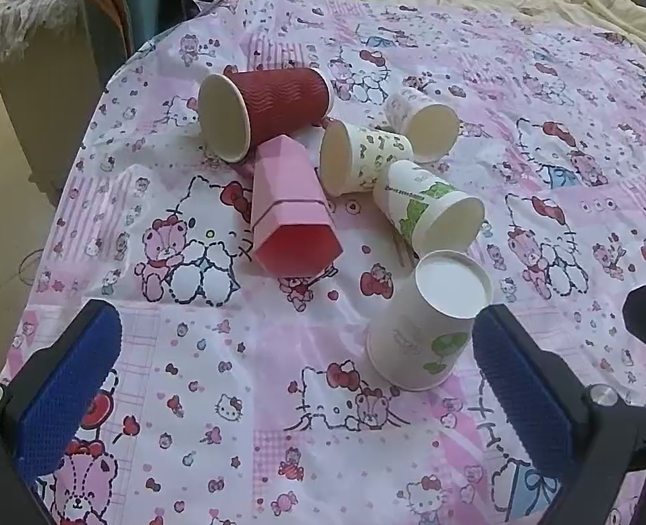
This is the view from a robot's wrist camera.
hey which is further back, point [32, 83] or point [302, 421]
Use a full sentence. From the camera's viewpoint, the farther of point [32, 83] and point [302, 421] is point [32, 83].
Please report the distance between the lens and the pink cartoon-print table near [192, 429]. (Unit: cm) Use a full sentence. From the lens, the pink cartoon-print table near [192, 429] is about 23.4 cm away.
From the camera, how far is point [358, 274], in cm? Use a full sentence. The camera is separated from point [358, 274] by 33.8 cm.
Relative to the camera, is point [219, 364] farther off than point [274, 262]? No
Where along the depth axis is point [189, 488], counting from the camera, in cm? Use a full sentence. Seen from the camera, point [189, 488] lies at a depth of 20.7 cm.
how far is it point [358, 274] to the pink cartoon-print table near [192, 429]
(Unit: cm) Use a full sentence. The vector from point [358, 274] to the pink cartoon-print table near [192, 429] has a length of 17.7 cm.
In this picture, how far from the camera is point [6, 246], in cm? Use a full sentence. The image puts point [6, 246] at a depth of 90.8 cm.
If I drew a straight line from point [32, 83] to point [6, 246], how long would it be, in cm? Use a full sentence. A straight line from point [32, 83] to point [6, 246] would be 51.7 cm long.
